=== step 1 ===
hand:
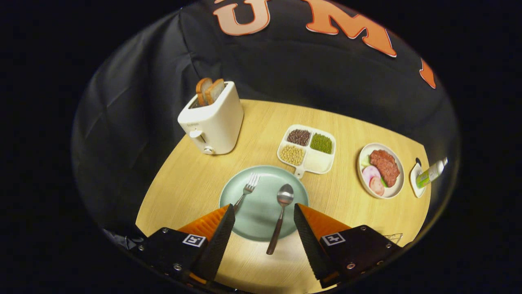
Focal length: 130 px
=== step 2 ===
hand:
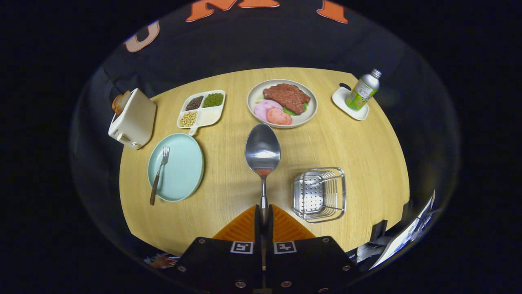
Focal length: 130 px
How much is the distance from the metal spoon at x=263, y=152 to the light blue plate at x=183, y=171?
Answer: 0.28 m or so.
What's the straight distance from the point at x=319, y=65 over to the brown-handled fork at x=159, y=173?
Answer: Around 0.86 m.
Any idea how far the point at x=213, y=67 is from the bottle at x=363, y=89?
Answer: Close to 0.63 m.
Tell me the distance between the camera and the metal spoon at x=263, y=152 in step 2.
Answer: 0.16 m or so.
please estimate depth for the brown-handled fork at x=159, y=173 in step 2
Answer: Roughly 0.30 m from the viewpoint.
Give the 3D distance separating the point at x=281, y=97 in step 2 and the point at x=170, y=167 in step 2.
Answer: Approximately 0.41 m.
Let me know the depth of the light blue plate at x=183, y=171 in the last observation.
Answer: It's about 0.31 m away.
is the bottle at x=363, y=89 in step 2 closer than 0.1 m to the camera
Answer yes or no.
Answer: No
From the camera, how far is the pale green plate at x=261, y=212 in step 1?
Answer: 0.29 m.
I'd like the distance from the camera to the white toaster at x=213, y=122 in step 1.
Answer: I'd estimate 0.28 m.
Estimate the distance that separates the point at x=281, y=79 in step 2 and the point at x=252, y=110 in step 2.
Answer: Estimated: 0.17 m.
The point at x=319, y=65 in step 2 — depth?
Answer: Close to 0.50 m.
